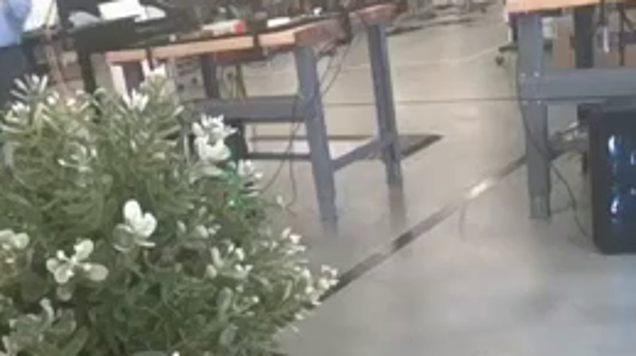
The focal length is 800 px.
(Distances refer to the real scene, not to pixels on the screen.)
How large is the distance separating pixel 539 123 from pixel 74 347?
10.037 ft

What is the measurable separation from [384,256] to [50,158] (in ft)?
9.234

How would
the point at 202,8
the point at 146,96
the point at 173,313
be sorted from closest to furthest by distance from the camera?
1. the point at 173,313
2. the point at 146,96
3. the point at 202,8

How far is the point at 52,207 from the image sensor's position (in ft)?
0.956

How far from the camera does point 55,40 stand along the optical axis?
3.367 m

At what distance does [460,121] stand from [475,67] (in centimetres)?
26.1

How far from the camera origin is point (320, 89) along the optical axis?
137.86 inches

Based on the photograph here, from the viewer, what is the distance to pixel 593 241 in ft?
9.500

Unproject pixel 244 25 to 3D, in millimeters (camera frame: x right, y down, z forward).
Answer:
(-322, -640, 3477)

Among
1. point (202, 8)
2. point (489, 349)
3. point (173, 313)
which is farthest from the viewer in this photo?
point (202, 8)

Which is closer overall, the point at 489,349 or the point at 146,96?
the point at 146,96

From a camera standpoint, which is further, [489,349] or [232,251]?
[489,349]

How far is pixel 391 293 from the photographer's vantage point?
8.930 feet

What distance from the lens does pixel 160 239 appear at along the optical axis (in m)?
0.305

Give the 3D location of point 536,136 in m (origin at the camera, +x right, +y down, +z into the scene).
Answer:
(0.835, -0.152, 3.196)

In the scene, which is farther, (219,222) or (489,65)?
(489,65)

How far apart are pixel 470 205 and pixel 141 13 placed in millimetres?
1612

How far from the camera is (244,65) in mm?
3588

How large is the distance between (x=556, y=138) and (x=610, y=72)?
0.394 metres

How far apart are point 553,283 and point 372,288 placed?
600 mm

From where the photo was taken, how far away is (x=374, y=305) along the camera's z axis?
104.37 inches

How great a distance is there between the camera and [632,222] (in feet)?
9.120

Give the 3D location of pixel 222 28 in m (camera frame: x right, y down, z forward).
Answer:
(-0.420, -0.637, 3.506)
